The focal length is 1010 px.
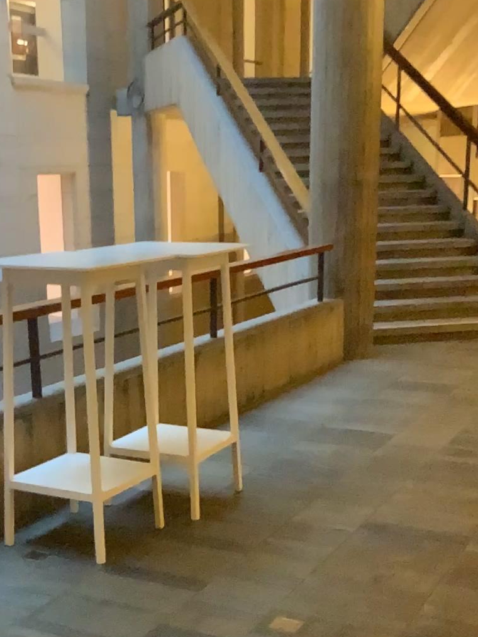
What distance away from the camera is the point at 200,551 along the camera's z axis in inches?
158

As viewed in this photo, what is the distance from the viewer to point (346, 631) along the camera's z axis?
10.9 ft

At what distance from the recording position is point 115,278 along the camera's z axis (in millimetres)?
4044

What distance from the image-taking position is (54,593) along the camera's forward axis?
3589 mm

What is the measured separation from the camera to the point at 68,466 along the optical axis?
4170 millimetres

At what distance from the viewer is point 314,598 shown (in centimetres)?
357
